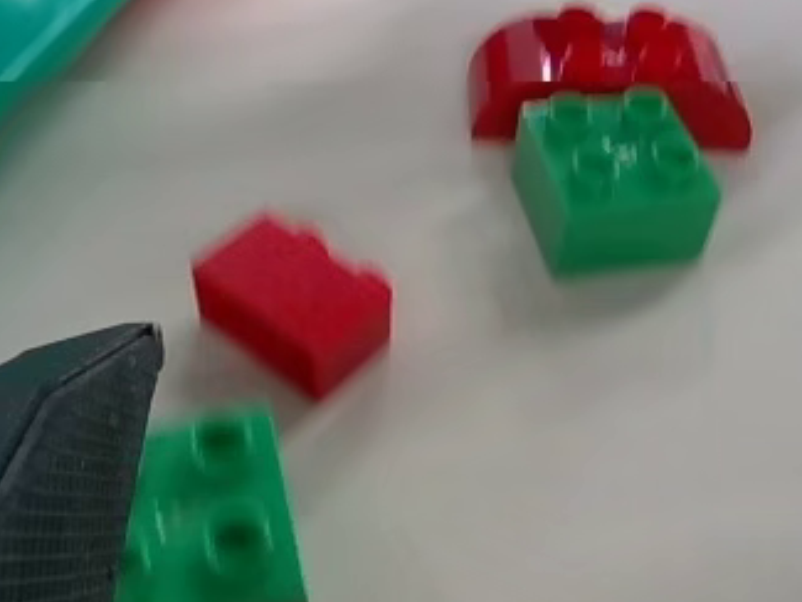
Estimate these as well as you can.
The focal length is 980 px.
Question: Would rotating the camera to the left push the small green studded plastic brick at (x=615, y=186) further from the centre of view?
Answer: yes

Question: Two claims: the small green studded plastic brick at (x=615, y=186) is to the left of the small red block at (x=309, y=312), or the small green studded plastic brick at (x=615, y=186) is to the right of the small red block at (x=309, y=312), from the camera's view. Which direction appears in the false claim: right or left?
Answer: left

